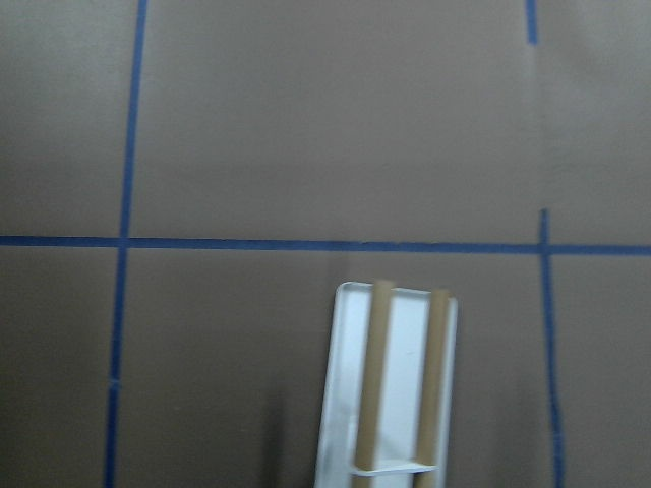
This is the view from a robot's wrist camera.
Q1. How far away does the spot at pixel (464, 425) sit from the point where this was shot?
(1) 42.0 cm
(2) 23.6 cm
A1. 1

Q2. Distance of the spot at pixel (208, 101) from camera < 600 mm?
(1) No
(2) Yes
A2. 2

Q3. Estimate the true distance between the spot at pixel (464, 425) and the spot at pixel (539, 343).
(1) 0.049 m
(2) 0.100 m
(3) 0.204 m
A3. 2

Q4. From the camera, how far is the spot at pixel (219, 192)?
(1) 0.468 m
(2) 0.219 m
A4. 1

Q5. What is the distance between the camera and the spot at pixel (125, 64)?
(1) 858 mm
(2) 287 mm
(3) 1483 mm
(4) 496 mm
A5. 4

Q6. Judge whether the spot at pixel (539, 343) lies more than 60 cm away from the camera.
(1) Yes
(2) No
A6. 2

